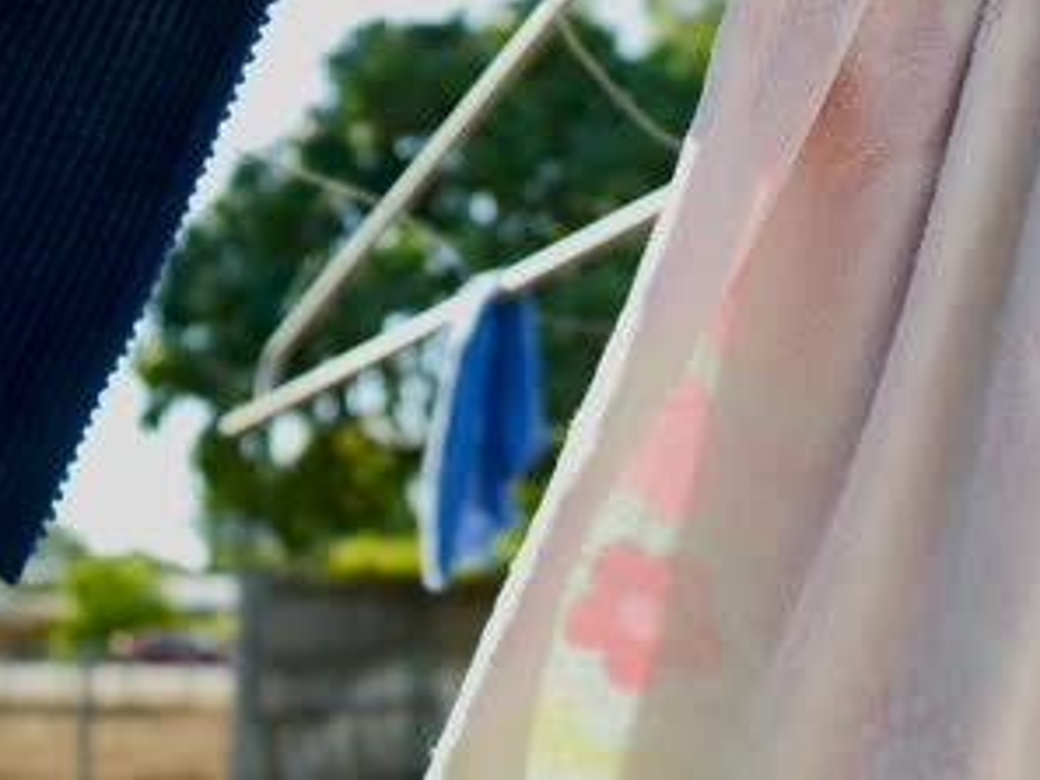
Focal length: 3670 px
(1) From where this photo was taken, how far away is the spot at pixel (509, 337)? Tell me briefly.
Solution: Estimated at 13.4 feet.
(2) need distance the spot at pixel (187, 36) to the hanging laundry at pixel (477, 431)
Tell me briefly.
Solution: ~6.9 feet
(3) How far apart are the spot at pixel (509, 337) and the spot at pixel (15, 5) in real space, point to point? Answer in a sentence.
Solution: They're about 6.8 feet apart.
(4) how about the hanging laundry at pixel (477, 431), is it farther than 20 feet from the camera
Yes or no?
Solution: No
